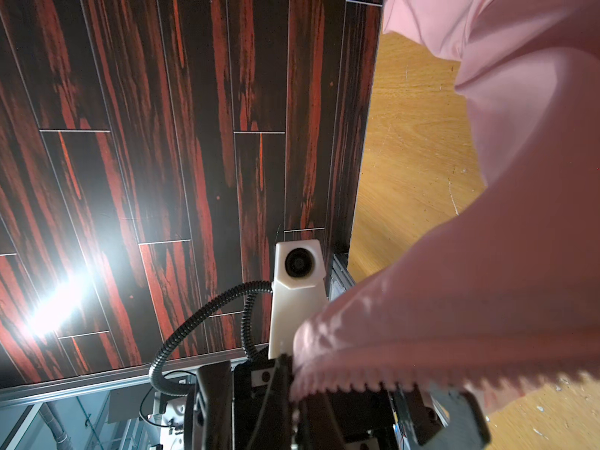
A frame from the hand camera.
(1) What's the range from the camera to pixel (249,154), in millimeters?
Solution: It's roughly 548 mm from the lens.
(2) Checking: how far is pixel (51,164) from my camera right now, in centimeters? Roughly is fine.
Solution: 46 cm.
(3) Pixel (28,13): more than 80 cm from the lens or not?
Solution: Nope
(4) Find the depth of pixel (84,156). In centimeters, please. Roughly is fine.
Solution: Approximately 47 cm.
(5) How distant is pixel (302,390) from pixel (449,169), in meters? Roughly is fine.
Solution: The distance is about 0.33 m.
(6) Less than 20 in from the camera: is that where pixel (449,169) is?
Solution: Yep
